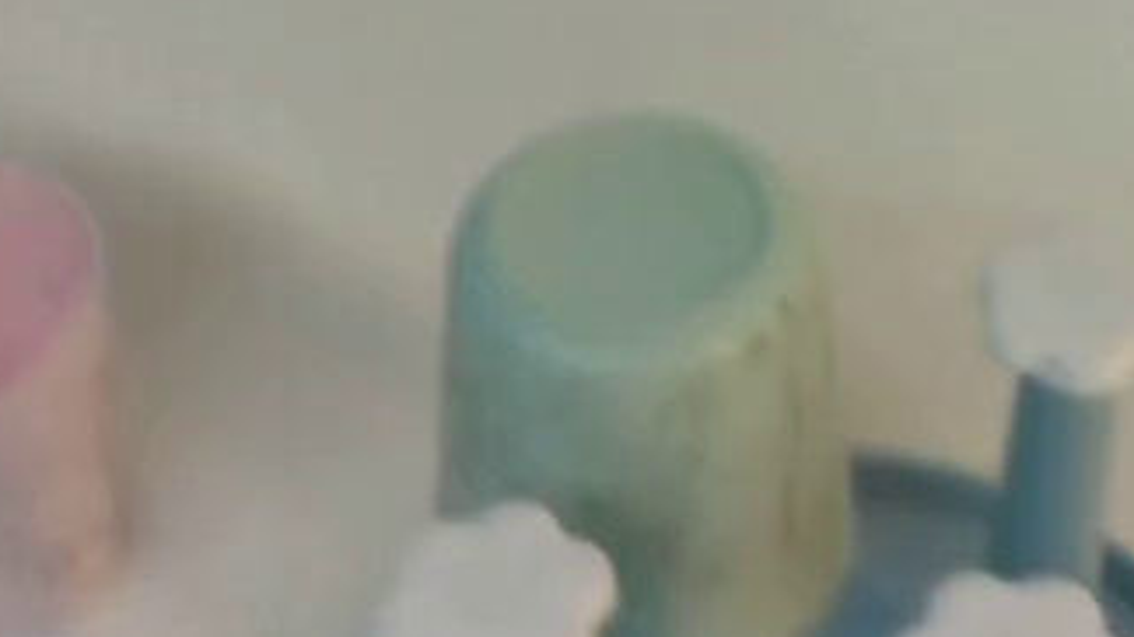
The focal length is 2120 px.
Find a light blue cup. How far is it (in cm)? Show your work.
Pixel: (642, 327)
Edges: (446, 409), (834, 409)
Apparent size = 834 - 446 = 388 px
Real size: about 6.2 cm
Depth = focal length * real size / apparent size = 2120 * 6.2 / 388 = 33.9 cm
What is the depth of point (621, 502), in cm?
32.6
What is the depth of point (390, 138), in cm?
55.8
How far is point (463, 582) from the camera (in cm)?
28.2
